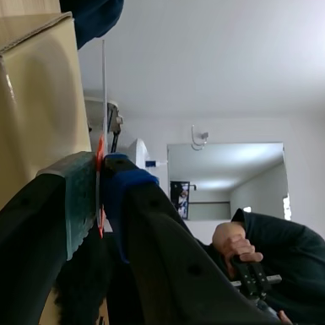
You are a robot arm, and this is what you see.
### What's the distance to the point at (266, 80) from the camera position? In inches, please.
The camera is 82.2 inches from the point at (266, 80).

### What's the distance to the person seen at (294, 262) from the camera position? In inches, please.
The camera is 36.4 inches from the person seen at (294, 262).

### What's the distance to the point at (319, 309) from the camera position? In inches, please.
The camera is 34.4 inches from the point at (319, 309).

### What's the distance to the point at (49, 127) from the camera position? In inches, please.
The camera is 6.1 inches from the point at (49, 127).

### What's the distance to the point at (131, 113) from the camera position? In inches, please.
The camera is 101.7 inches from the point at (131, 113).

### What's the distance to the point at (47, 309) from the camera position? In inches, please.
The camera is 6.8 inches from the point at (47, 309).

